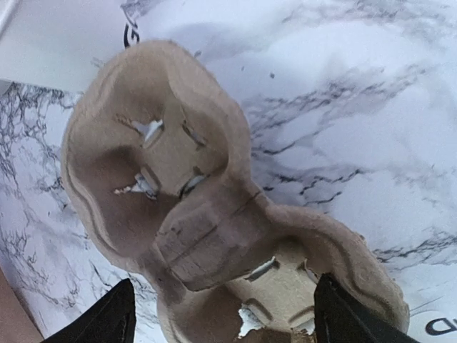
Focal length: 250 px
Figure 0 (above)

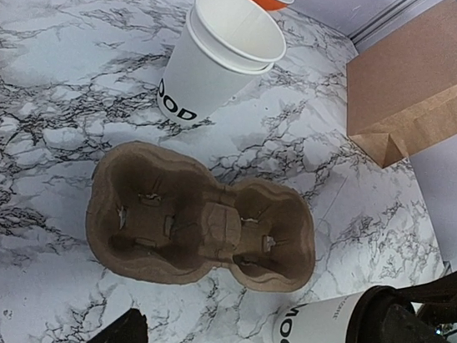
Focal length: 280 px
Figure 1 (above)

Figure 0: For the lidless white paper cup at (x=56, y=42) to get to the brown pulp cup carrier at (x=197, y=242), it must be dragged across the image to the right.
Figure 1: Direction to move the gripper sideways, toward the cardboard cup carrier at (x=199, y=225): left.
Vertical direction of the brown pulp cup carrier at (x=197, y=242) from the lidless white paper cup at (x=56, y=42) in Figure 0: down
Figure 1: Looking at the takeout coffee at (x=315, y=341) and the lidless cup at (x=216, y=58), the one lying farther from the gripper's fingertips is the lidless cup.
